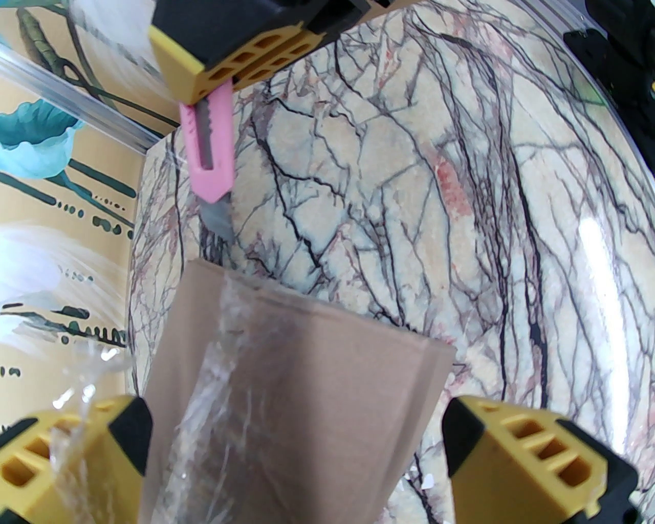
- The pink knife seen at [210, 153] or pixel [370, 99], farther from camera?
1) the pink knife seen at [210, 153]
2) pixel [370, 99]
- 2
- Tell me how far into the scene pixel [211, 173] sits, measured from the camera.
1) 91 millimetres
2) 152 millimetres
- 2
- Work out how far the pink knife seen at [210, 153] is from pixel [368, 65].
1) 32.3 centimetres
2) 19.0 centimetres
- 1
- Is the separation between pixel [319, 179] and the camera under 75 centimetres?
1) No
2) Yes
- 2
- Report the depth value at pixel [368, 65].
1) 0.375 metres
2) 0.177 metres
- 1
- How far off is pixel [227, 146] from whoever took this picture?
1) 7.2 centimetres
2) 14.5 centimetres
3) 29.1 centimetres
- 2
